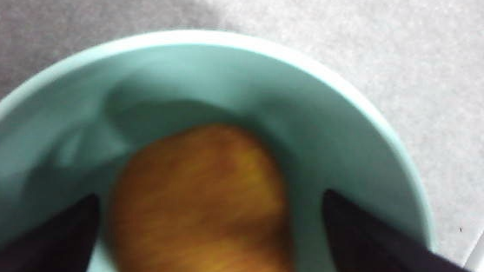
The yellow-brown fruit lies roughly 0.021 metres from the fingertips.
